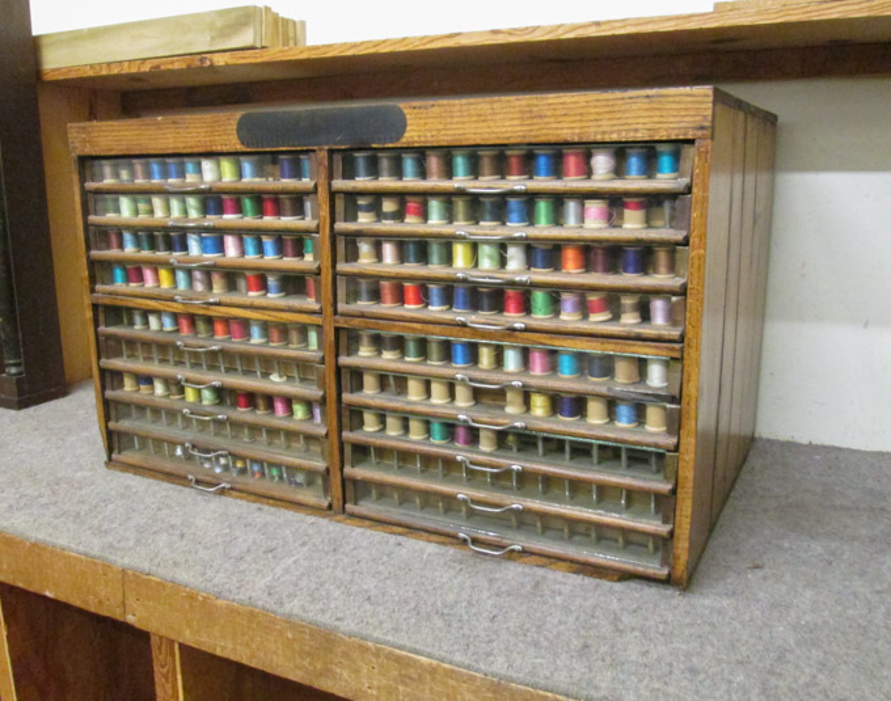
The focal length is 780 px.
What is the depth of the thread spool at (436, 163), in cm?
100.3
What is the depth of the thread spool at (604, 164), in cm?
91.2
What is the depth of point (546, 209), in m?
0.956
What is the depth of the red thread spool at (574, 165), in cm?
92.7
